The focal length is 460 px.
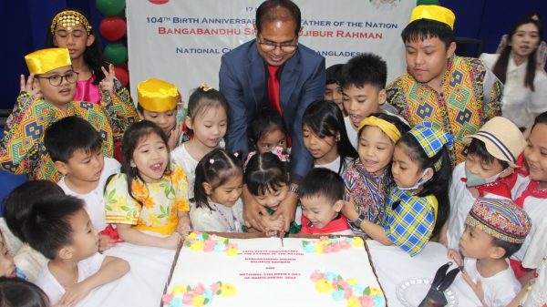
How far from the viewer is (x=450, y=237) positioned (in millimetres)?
2203

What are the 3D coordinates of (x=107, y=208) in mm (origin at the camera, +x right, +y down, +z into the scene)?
(-736, 242, 2037)

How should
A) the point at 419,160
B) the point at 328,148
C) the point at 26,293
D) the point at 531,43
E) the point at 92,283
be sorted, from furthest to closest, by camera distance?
the point at 531,43 > the point at 328,148 > the point at 419,160 > the point at 92,283 > the point at 26,293

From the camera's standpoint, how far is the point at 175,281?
1.67m

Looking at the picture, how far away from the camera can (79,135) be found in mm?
2213

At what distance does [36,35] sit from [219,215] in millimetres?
3695

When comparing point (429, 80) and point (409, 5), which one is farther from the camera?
point (409, 5)

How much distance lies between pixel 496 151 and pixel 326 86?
4.11ft

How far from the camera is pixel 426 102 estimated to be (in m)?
2.62

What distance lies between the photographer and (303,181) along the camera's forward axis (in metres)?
2.25

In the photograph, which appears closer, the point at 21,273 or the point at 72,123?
the point at 21,273

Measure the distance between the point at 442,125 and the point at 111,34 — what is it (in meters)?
3.39

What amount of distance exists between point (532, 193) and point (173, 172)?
1668 mm

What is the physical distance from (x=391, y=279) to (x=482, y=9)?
4345 millimetres

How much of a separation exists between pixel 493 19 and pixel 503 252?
4.17 metres

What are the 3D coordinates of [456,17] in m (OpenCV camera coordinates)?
(2.02, -1.50, 5.09)

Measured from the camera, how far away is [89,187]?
227 cm

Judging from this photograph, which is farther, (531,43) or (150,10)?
(150,10)

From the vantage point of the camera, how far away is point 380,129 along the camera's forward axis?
2.20 metres

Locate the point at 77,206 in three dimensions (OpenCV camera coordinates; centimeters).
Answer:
(-75, 20, 177)

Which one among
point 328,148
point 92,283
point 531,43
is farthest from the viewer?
point 531,43

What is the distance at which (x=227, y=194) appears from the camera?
2.25 metres

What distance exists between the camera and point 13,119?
2506 millimetres
